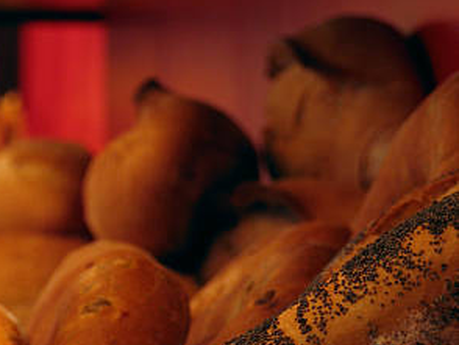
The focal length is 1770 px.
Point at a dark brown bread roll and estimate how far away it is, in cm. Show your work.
Location: (166, 174)
Opposite edges: (96, 238), (225, 116)
Size in pixels = sqrt((225 - 96)^2 + (238 - 116)^2) = 178 px
True size ≈ 13.4 cm
Depth = focal length * true size / size in pixels = 1770 * 13.4 / 178 = 133.2 cm
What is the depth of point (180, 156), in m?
1.323
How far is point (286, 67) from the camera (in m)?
1.340
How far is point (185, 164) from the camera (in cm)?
132.3
